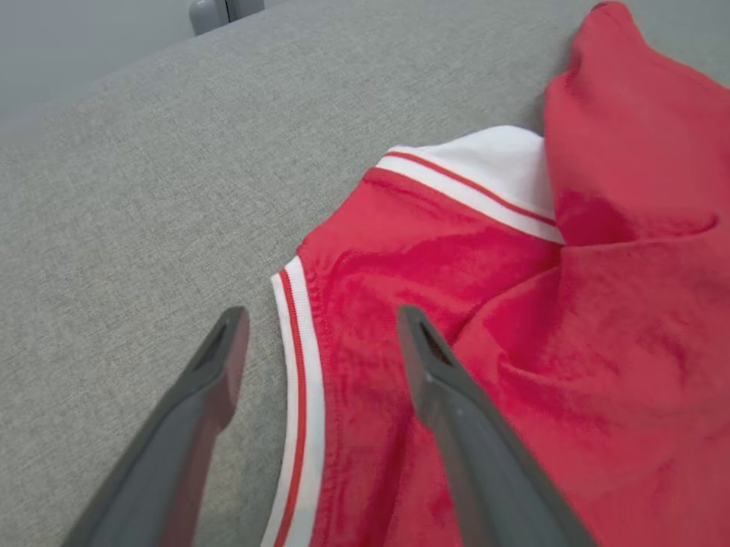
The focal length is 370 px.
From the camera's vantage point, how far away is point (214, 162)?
19.8 centimetres

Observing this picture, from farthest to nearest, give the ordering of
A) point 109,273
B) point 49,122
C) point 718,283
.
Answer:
point 49,122, point 109,273, point 718,283

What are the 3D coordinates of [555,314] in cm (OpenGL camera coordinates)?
(7.1, -1.5, -14.8)

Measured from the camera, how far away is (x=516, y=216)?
0.185 meters

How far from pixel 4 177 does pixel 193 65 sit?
5.29 inches

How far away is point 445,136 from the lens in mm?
217

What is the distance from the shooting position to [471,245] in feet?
0.590

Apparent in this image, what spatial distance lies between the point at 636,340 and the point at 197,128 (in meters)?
0.230

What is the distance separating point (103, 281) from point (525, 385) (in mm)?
184

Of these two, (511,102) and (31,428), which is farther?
(511,102)

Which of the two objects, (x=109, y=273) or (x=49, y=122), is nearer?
(x=109, y=273)

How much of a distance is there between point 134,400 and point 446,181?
16.9 cm

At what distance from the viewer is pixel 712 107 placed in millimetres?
223

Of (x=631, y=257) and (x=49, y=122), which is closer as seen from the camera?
(x=631, y=257)

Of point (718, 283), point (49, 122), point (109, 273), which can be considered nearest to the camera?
point (718, 283)

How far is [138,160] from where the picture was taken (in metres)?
0.197

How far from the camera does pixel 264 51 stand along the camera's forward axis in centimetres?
24.7

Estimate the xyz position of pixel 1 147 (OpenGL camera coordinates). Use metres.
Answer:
(-0.223, 0.077, -0.203)

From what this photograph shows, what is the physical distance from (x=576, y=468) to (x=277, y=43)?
11.26 inches

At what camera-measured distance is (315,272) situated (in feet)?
0.537

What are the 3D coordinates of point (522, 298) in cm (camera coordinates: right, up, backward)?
(6.3, -1.0, -15.8)

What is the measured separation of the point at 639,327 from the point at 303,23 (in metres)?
0.277

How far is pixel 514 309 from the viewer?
0.514 feet
